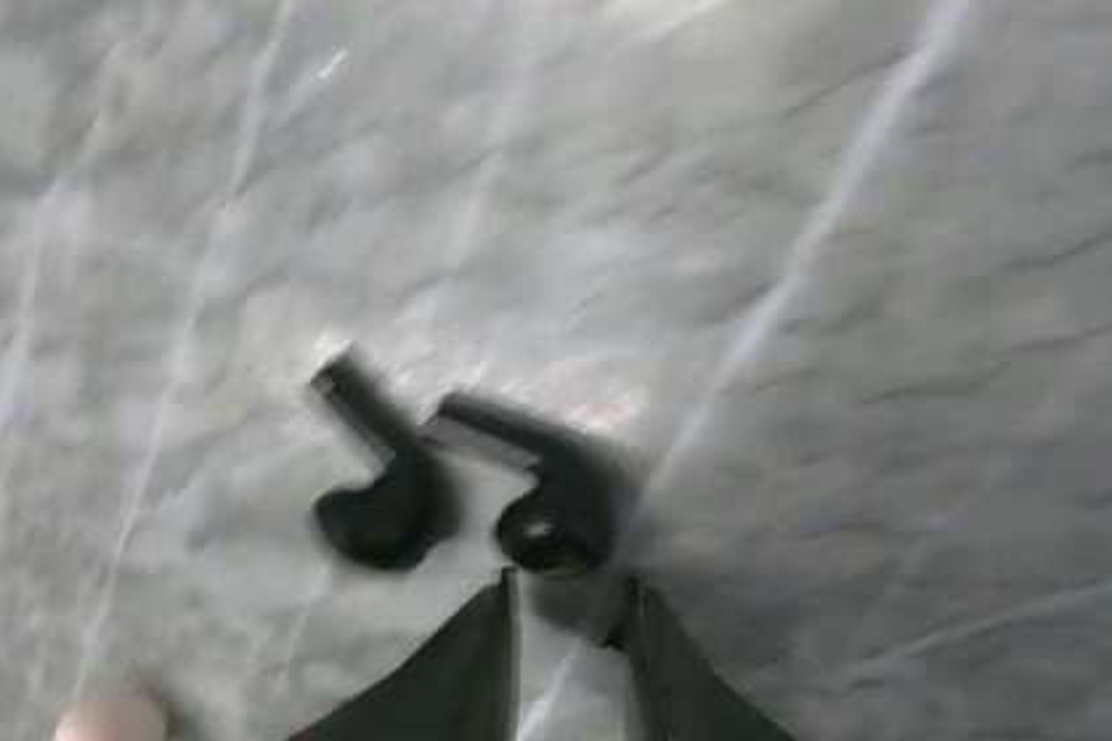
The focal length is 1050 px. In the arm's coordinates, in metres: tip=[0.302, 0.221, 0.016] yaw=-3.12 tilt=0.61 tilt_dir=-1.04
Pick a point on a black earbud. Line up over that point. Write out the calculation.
Black earbud: pixel (553, 529)
Spot straight below the gripper: (580, 597)
Gap right in the image ≈ -0.001 m
Gap up in the image ≈ 0.014 m
Image right, in the arm's axes = (cos(yaw), sin(yaw)) = (cos(-3.12), sin(-3.12)) = (-1.000, -0.022)
Image up, in the arm's axes = (-sin(yaw), cos(yaw)) = (0.022, -1.000)
Move = gap right * image right + gap up * image up = -0.001 * (-1.000, -0.022) + 0.014 * (0.022, -1.000) = (0.001, -0.014) m
Goal = tip + move = (0.302, 0.221) + (0.001, -0.014) = (0.303, 0.207) m
Distance to move = sqrt(0.001^2 + (-0.014)^2) = 0.014 m
Already lined up (within 0.02 m)? 0.014 < 0.02, so yes
